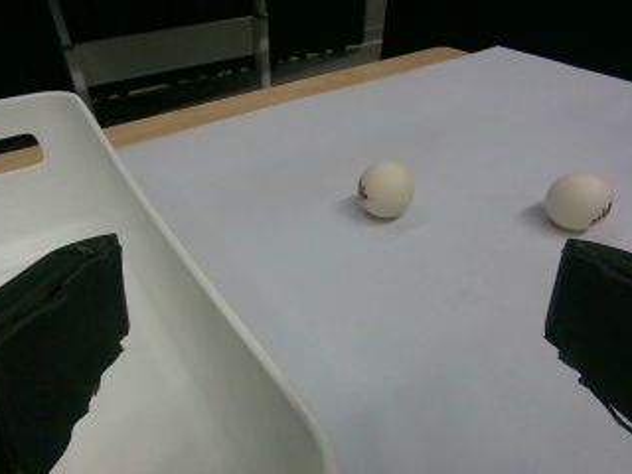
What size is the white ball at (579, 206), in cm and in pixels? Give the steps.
Physical span: about 3.9 cm
Edges: (579, 172), (579, 230)
Span in pixels = 230 - 172 = 58 px
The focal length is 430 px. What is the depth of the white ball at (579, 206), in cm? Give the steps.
Depth = focal length * physical span / span in pixels = 430 * 3.9 / 58 = 28.9 cm
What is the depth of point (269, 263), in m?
0.272
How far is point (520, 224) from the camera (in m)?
0.307
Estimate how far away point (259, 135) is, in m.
0.417
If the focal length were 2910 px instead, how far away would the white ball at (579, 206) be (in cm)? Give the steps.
Depth = focal length * physical span / span in pixels = 2910 * 3.9 / 58 = 195.7 cm
